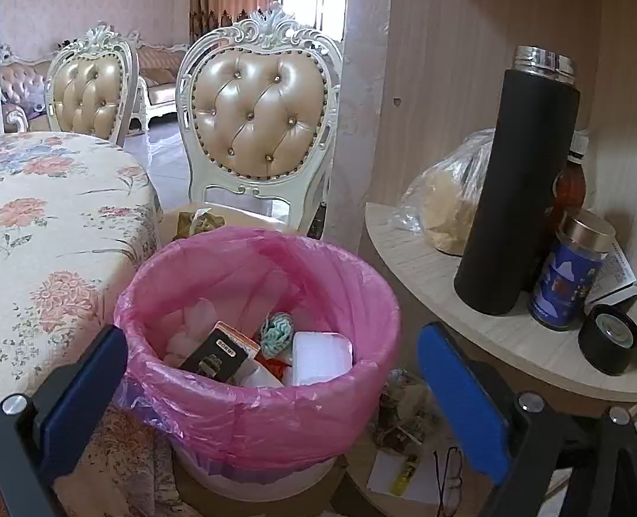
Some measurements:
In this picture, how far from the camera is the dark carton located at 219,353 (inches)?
About 11.8 inches
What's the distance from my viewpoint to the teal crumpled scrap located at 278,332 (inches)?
About 15.2 inches
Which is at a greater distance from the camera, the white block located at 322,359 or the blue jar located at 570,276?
The white block
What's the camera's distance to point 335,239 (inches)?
About 20.7 inches
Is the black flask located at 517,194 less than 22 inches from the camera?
Yep
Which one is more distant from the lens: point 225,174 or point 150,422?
Point 225,174
